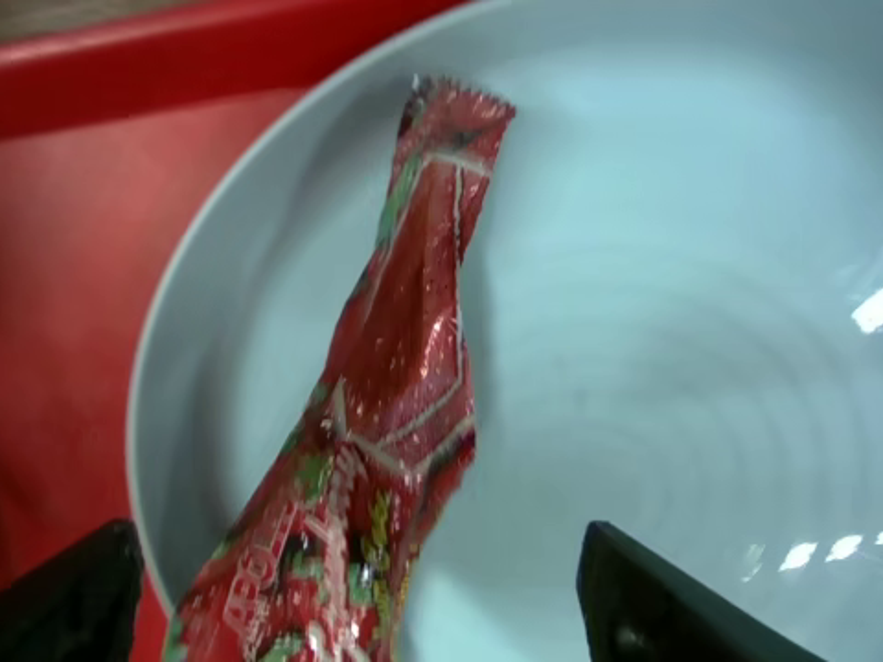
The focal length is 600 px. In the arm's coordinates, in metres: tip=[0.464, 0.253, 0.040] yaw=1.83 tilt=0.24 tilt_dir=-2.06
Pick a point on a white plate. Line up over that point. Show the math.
White plate: pixel (709, 260)
Spot straight below the gripper: (381, 467)
Error right in the picture ≈ 0.060 m
Error up in the picture ≈ 0.042 m
Picture right, in the arm's axes = (cos(yaw), sin(yaw)) = (cos(1.83), sin(1.83)) = (-0.256, 0.967)
Picture up, in the arm's axes = (-sin(yaw), cos(yaw)) = (-0.967, -0.256)
Move = error right × picture right + error up × picture up = 0.060 × (-0.256, 0.967) + 0.042 × (-0.967, -0.256) = (-0.056, 0.047) m
Target = tip + move = (0.464, 0.253) + (-0.056, 0.047) = (0.408, 0.300) m
Length of the move = √((-0.056)² + 0.047²) = 0.073 m
Lined up before moving (within 0.02 m)? 0.073 ≥ 0.02, so no
